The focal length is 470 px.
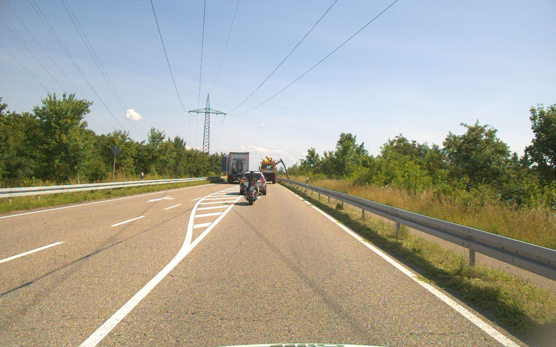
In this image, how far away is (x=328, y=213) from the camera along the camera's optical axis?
709 inches

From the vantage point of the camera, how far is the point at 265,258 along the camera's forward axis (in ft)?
27.8

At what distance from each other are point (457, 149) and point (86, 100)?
1011 inches

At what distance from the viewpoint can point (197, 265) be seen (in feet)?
25.4

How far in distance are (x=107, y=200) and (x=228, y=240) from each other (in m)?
14.9

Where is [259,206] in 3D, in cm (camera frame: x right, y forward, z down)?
(-103, 2130, 156)

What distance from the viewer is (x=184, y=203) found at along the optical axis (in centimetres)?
2230

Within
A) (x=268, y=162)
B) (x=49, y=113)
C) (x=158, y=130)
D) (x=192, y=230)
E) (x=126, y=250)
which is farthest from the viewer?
(x=268, y=162)

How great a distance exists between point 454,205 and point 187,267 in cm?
1213

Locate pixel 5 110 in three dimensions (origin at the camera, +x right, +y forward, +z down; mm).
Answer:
(-15117, 25476, -3156)

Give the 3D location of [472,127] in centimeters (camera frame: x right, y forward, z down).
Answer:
(1467, 3603, -315)

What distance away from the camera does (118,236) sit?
10.9 m

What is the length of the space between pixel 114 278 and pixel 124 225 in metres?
6.84

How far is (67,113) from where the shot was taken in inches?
1187

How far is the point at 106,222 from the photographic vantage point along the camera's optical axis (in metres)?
13.9

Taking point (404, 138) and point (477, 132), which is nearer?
point (477, 132)

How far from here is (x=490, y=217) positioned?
12880mm

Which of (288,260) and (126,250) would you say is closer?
(288,260)

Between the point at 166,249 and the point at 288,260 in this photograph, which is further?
the point at 166,249

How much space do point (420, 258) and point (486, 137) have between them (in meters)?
30.7

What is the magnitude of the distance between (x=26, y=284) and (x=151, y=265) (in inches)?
73.8

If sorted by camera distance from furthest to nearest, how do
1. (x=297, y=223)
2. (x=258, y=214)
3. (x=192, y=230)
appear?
1. (x=258, y=214)
2. (x=297, y=223)
3. (x=192, y=230)

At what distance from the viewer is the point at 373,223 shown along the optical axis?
1397cm
